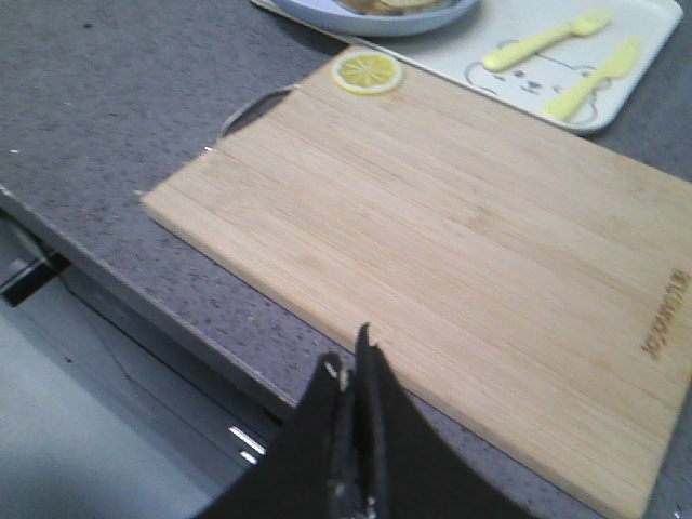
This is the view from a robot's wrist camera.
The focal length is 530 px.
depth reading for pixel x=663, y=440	26.0 centimetres.
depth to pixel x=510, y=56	47.1 centimetres.
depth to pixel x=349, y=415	8.9 centimetres.
